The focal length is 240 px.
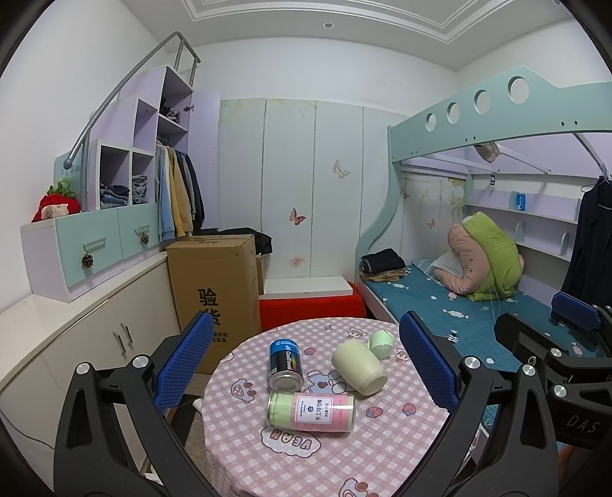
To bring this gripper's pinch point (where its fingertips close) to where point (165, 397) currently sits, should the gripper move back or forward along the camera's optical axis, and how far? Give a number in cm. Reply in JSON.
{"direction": "back", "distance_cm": 7.2}

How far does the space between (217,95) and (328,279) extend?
1.742m

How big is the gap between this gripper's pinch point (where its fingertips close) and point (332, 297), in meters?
1.528

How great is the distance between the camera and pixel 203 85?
1.499 m

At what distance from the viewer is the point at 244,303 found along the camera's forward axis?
1167 millimetres

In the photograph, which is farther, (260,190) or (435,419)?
(260,190)

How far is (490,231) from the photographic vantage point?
1.305 m

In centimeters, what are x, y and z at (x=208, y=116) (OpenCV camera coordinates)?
(-75.6, -99.9, 150.3)

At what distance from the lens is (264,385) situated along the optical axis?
0.408 meters

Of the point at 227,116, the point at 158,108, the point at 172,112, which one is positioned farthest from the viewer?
the point at 227,116

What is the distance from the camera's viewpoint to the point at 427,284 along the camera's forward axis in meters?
1.600

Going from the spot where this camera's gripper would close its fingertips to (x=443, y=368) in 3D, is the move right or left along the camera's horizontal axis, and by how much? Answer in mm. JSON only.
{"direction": "right", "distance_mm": 50}

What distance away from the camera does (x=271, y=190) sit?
1761 mm

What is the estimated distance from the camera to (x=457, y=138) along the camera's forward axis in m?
0.932

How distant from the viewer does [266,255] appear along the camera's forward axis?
1.856m

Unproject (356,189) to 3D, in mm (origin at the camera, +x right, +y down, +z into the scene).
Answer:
(403, -459, 1827)

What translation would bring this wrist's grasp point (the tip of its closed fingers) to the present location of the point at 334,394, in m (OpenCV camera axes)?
(0.044, 0.199, 0.185)

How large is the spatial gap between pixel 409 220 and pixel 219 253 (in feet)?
5.196

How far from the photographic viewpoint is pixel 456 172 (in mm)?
1837

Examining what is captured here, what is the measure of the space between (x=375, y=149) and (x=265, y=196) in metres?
0.978

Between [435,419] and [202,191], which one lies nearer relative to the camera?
[435,419]

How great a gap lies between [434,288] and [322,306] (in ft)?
2.727

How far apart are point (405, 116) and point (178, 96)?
1.956m

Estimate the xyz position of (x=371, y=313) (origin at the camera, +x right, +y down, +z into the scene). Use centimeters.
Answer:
(48.7, 50.4, 165.5)

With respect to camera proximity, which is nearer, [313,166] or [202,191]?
[202,191]

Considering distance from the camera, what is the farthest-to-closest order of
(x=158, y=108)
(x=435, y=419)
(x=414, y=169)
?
1. (x=414, y=169)
2. (x=158, y=108)
3. (x=435, y=419)

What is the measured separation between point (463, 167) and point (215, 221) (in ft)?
7.545
